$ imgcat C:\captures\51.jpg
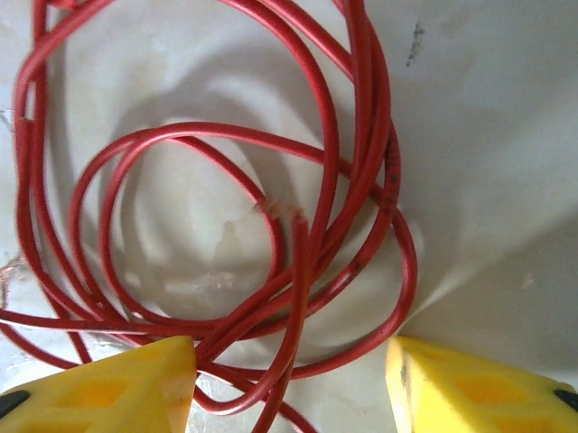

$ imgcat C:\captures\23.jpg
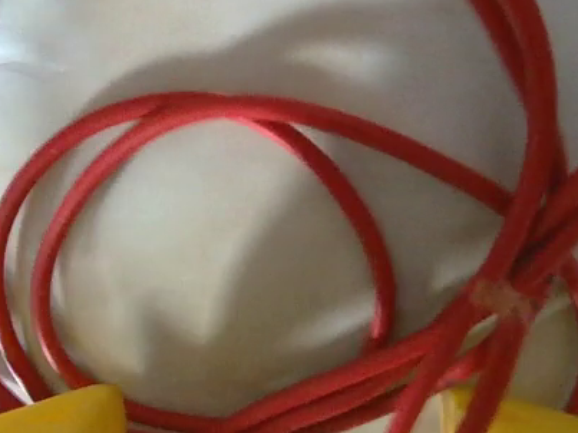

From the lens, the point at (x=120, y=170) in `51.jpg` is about 0.097 metres away.
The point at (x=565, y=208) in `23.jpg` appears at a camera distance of 0.075 metres.
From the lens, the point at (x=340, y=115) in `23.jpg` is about 0.076 metres away.
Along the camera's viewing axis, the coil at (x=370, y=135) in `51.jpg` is 0.071 metres out.
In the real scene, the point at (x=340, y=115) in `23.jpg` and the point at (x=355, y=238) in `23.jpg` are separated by 0.019 metres, point to point.
